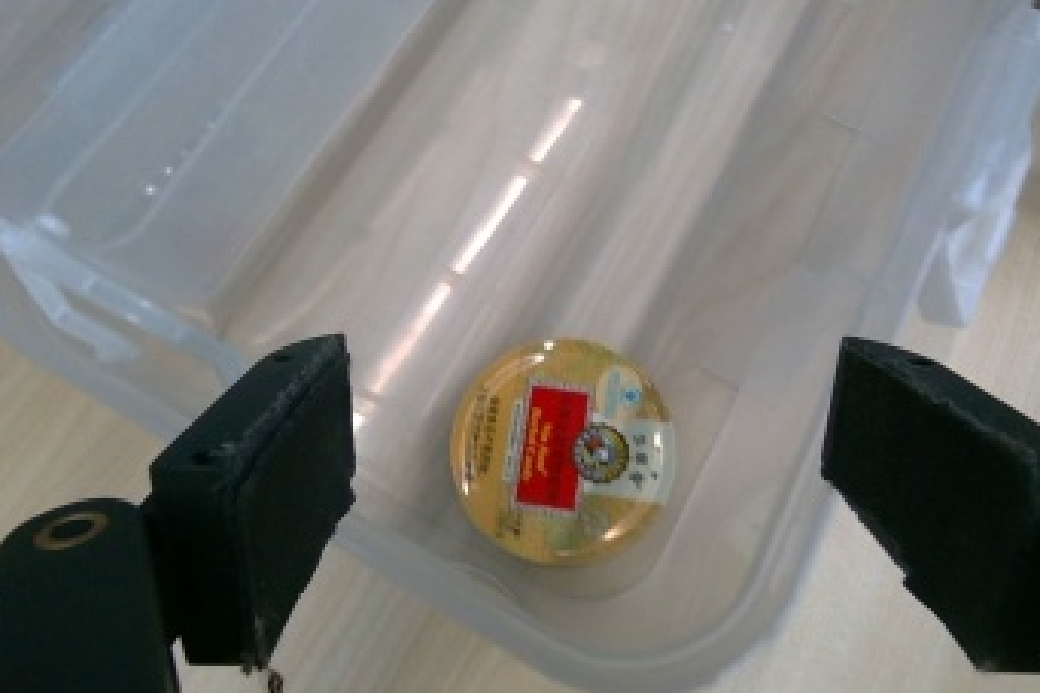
Query: would the small round gold tin be more than 20 centimetres across
Reply YES or NO.
Result: NO
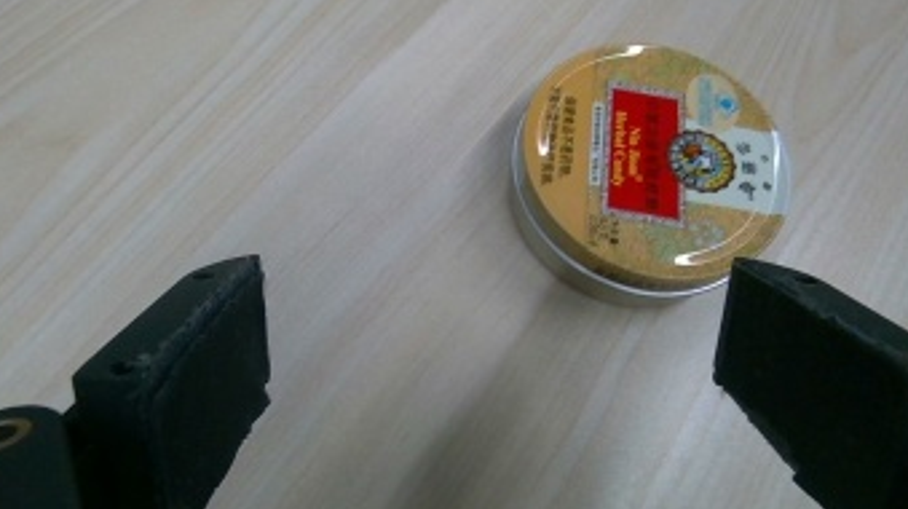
Query: would the tin be more than 10 centimetres across
Reply YES or NO.
Result: NO
